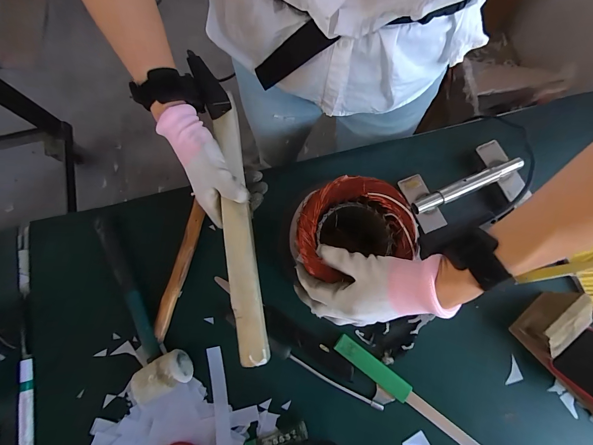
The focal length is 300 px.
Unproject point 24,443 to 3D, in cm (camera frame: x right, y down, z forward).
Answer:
(-36.4, 29.6, 39.5)

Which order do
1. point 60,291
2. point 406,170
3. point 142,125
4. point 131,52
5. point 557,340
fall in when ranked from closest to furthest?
point 131,52 → point 557,340 → point 60,291 → point 406,170 → point 142,125

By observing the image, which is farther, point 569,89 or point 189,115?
point 569,89

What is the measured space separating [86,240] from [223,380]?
298mm

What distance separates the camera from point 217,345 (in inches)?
17.03

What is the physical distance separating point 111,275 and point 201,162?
267mm

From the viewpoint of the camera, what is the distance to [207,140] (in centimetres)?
33.3

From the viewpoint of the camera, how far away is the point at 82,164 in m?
1.165

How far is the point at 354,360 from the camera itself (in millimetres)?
417

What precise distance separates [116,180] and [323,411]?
126.9cm

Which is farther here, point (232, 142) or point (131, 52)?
point (232, 142)

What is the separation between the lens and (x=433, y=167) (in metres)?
0.530

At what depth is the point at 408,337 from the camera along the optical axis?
429 millimetres

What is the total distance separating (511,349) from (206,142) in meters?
0.506

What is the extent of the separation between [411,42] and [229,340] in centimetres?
45.3

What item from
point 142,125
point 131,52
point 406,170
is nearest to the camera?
point 131,52

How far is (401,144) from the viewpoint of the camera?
553 millimetres

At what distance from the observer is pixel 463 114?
857mm

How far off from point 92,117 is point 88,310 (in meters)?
1.214

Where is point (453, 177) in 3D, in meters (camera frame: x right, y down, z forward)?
(0.274, -0.079, 0.516)

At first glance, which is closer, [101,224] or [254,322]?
[254,322]

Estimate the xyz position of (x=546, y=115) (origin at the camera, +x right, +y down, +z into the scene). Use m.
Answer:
(0.471, -0.201, 0.557)

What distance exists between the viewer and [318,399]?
414 millimetres
